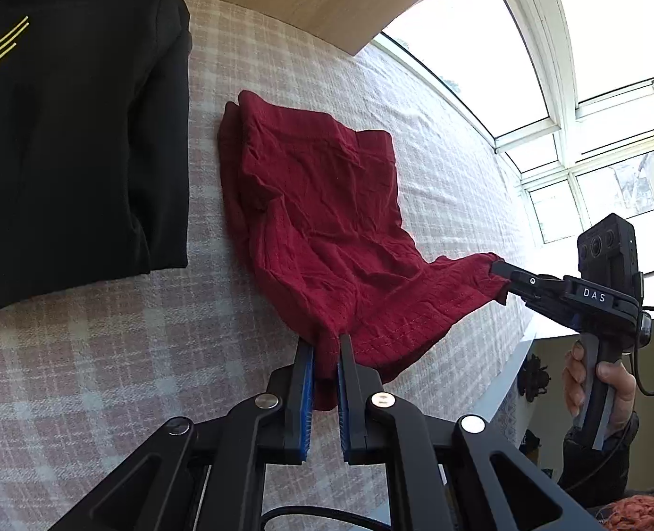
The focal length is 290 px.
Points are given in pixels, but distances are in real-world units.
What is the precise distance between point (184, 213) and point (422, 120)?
0.54 metres

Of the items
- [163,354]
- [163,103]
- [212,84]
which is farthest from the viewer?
[212,84]

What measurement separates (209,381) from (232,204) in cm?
12.7

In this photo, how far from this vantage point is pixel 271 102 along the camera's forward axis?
259 mm

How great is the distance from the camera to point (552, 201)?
1.50 meters

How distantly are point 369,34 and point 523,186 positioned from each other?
173.7 centimetres

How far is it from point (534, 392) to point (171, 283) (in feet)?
6.19

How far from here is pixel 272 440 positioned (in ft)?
0.21

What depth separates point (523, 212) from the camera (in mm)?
1221

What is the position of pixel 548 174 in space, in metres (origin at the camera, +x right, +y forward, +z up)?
(1.437, 1.413, 0.595)

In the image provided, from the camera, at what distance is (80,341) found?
4.73 inches

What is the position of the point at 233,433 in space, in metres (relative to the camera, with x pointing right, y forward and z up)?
(-0.023, 0.061, -0.042)

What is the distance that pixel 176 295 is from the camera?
0.17 meters

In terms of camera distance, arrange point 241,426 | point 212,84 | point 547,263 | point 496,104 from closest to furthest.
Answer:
point 241,426 < point 212,84 < point 496,104 < point 547,263

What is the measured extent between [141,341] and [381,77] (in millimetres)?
544

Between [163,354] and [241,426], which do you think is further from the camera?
[163,354]

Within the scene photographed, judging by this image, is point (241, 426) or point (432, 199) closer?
point (241, 426)

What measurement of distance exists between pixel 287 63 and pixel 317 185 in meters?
0.18

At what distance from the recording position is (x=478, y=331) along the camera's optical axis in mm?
472

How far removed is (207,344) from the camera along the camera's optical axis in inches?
6.91

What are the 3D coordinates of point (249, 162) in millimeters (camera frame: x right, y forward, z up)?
(-59, 208, 79)

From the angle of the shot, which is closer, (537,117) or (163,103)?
(163,103)

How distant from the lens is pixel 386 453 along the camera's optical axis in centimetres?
6.4
